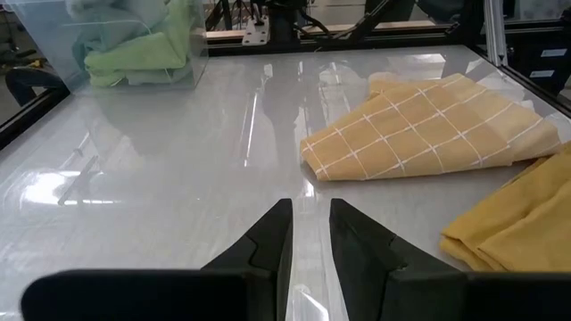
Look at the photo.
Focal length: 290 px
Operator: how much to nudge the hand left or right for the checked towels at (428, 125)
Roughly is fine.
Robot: 134 mm to the right
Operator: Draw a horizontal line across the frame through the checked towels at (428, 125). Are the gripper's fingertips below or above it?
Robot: below
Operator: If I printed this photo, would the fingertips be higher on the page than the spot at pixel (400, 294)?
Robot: yes
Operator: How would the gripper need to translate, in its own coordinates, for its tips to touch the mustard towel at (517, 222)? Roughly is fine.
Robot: 171 mm to the right / 66 mm down / 101 mm forward
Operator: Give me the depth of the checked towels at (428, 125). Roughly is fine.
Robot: approx. 296 mm
